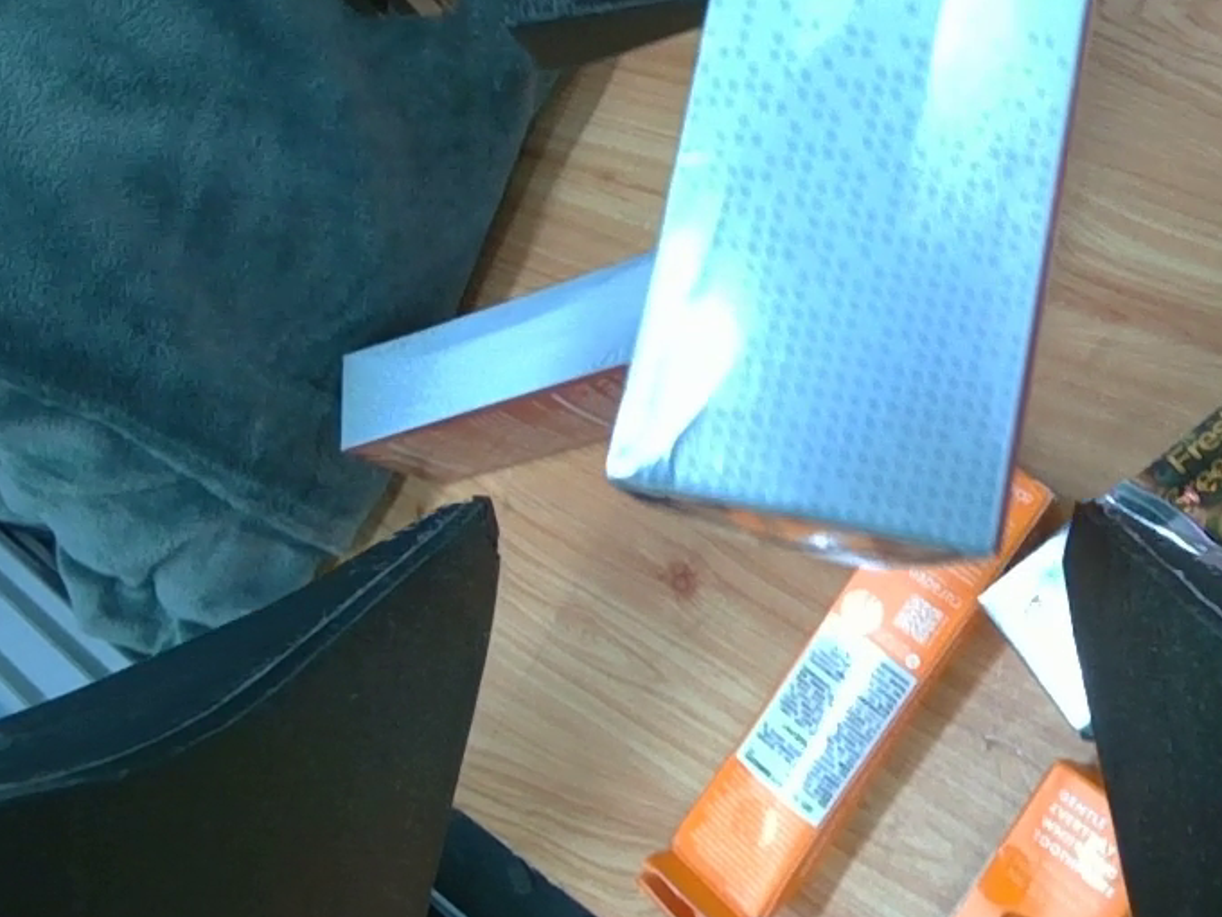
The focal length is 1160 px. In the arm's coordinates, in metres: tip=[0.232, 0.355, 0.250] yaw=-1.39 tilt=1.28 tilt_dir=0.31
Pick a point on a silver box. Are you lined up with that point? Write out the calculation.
Silver box: at (822, 400)
Going straight down, the gripper lands at: (775, 541)
Gap right in the image ~ 0.021 m
Gap up in the image ~ 0.004 m
Image right, in the arm's axes = (cos(yaw), sin(yaw)) = (cos(-1.39), sin(-1.39)) = (0.180, -0.984)
Image up, in the arm's axes = (-sin(yaw), cos(yaw)) = (0.984, 0.180)
Move = gap right * image right + gap up * image up = 0.021 * (0.180, -0.984) + 0.004 * (0.984, 0.180) = (0.008, -0.020) m
Goal = tip + move = (0.232, 0.355) + (0.008, -0.020) = (0.240, 0.335) m
Length of the move = sqrt(0.008**2 + (-0.020)**2) = 0.022 m
Lined up (within 0.02 m)? 0.022 >= 0.02, so no
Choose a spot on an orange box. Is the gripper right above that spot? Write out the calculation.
Orange box: at (782, 792)
Going straight down, the gripper lands at: (775, 541)
Gap right in the image ~ -0.094 m
Gap up in the image ~ -0.019 m
Image right, in the arm's axes = (cos(yaw), sin(yaw)) = (cos(-1.39), sin(-1.39)) = (0.180, -0.984)
Image up, in the arm's axes = (-sin(yaw), cos(yaw)) = (0.984, 0.180)
Move = gap right * image right + gap up * image up = -0.094 * (0.180, -0.984) + (-0.019) * (0.984, 0.180) = (-0.036, 0.089) m
Goal = tip + move = (0.232, 0.355) + (-0.036, 0.089) = (0.196, 0.444) m
Length of the move = sqrt((-0.036)**2 + 0.089**2) = 0.096 m
Lined up (within 0.02 m)? 0.096 >= 0.02, so no
